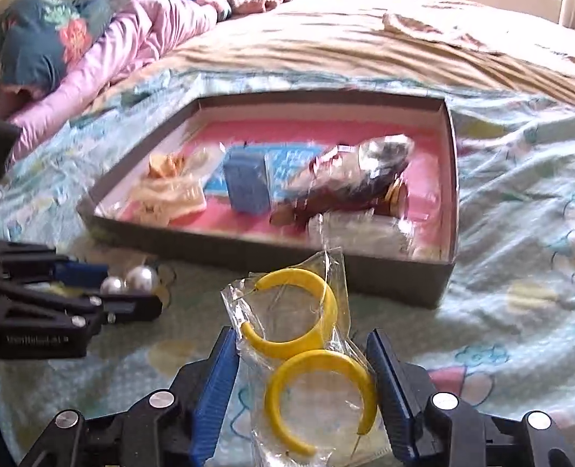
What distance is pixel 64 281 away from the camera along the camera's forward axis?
190 millimetres

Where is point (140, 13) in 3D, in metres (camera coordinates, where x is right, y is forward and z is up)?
(-0.478, 0.816, 0.712)

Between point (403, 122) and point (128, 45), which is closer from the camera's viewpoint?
point (403, 122)

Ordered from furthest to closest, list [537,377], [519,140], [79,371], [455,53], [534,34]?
[534,34], [455,53], [519,140], [79,371], [537,377]

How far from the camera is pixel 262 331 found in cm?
13.1

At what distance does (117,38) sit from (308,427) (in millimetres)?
1024

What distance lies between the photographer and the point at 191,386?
83 millimetres

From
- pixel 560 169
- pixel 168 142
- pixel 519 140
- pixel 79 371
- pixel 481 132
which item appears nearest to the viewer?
pixel 79 371

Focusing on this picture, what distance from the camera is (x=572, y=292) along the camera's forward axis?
0.512ft

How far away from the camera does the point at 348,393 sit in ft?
0.350

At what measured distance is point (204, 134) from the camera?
389mm

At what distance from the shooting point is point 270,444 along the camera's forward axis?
96mm

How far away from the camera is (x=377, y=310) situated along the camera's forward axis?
179 mm

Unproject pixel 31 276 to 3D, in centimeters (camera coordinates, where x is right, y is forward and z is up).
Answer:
(-17.2, 17.2, -2.5)

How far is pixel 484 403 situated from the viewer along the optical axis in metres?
0.128

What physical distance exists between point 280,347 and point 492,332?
0.410 ft

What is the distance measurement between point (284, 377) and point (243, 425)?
0.065 meters

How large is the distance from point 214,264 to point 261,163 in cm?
7.9

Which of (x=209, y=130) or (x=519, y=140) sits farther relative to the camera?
(x=209, y=130)

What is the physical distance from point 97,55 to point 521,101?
36.59 inches

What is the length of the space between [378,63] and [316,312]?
517 millimetres

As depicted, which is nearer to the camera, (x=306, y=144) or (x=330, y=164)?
(x=330, y=164)

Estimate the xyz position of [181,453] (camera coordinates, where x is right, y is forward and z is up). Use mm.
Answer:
(-25, 61, -50)
